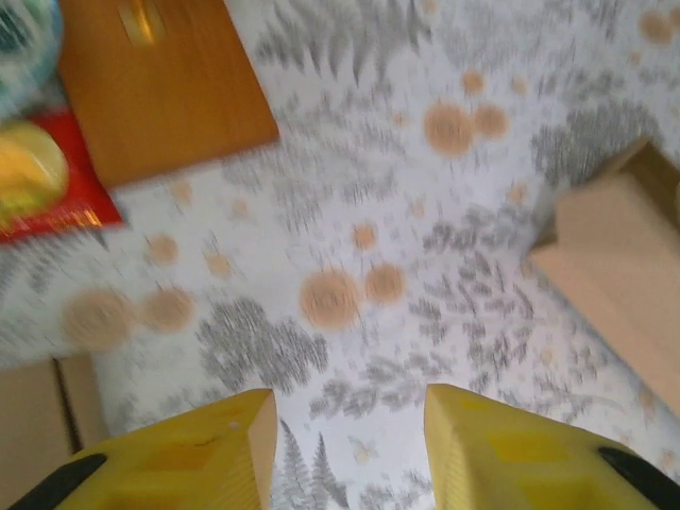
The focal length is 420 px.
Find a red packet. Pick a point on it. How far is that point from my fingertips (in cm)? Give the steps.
Where the fingertips would meet: at (351, 407), depth ≈ 9.4 cm
Red packet: at (60, 199), depth ≈ 25.0 cm
Ahead = object depth - fingertip depth = 25.0 - 9.4 = 15.6 cm
Right of the fingertips ≈ -17.5 cm
Down from the fingertips ≈ -6.9 cm
Straight-line distance = sqrt(ahead^2 + right^2 + down^2) = sqrt(15.6^2 + (-17.5)^2 + (-6.9)^2) = 24.4 cm
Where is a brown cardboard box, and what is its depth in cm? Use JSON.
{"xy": [50, 411], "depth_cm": 20.3}
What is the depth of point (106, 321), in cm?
25.5
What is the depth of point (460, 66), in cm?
35.8
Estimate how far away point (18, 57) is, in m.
0.248
